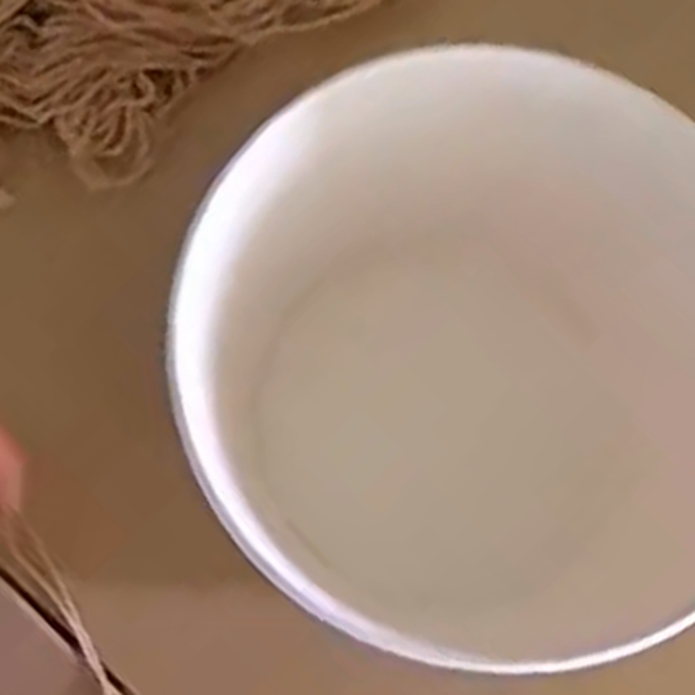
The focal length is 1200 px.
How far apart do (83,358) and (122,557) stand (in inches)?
3.28

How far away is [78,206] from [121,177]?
0.065 feet

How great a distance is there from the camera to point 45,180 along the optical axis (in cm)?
44.9

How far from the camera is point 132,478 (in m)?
0.486

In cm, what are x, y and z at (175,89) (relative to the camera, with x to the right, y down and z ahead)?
(-6.5, -9.7, 45.0)

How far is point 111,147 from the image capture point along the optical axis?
0.448m

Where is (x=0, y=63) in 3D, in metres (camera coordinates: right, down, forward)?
(-0.128, -0.105, 0.436)

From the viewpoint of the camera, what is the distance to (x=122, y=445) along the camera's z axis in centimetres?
48.4

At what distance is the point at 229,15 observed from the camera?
44.5cm

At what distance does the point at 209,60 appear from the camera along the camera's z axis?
1.478 ft

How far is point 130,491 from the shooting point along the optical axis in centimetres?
48.7

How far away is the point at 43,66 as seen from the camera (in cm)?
43.9

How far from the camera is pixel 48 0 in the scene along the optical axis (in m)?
0.432

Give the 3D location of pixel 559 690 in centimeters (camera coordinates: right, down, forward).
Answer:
(10.4, 16.9, 60.2)

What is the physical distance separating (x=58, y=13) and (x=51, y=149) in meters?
0.050
